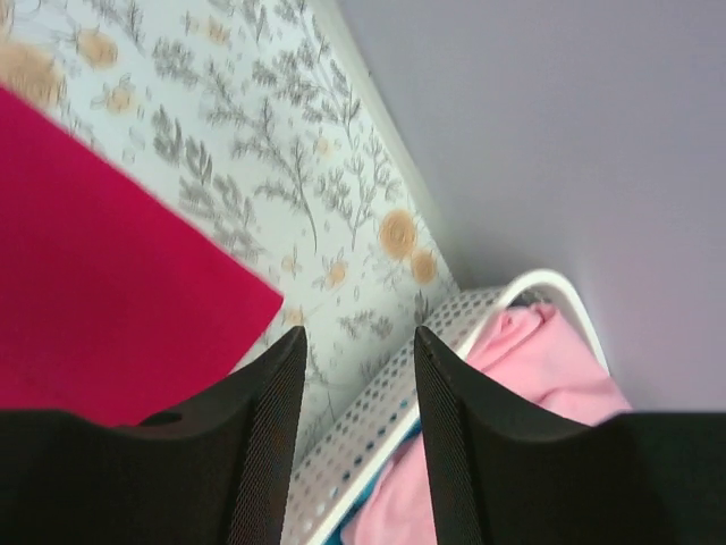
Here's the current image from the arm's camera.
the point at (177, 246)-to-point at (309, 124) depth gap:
5 cm
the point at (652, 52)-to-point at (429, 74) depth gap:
10 cm
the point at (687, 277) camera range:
29 cm
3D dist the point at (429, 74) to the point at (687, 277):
23 cm
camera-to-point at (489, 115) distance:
31 cm
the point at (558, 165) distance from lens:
30 cm
